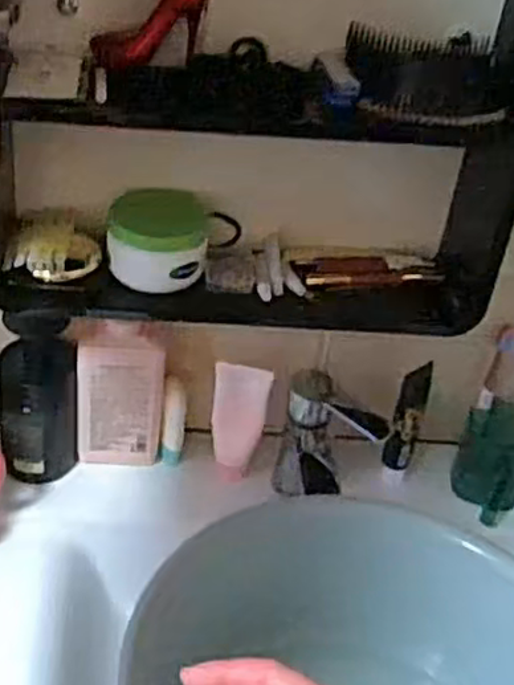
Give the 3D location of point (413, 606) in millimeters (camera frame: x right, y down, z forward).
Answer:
(135, 228, 783)

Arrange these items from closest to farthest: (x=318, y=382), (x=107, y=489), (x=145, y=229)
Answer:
1. (x=145, y=229)
2. (x=318, y=382)
3. (x=107, y=489)

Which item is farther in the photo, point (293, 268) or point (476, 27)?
point (293, 268)

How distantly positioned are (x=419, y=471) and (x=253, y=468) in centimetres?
19.3

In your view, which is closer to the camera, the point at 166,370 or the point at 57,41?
the point at 57,41

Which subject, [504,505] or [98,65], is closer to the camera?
[98,65]

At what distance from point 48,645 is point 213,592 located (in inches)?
9.33

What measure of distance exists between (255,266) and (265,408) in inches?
7.53

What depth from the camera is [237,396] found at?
2.974 ft

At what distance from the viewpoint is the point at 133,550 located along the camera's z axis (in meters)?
0.94

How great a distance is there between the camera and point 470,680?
30.05 inches

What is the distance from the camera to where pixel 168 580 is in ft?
2.27

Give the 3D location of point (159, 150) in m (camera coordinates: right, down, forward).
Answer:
(-0.120, -0.236, 0.992)

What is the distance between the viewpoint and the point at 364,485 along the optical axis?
99.7 cm

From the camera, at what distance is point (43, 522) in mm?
907

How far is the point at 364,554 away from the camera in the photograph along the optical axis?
31.09 inches

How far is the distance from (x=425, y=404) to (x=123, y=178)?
44.4cm

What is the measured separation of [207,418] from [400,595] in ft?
0.90

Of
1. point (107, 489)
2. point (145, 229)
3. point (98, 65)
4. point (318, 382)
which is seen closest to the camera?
point (98, 65)

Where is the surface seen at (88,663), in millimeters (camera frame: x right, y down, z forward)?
(-172, 318, 865)

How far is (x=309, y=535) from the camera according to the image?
0.77m

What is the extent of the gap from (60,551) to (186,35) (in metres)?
0.56

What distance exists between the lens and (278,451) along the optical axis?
37.50 inches
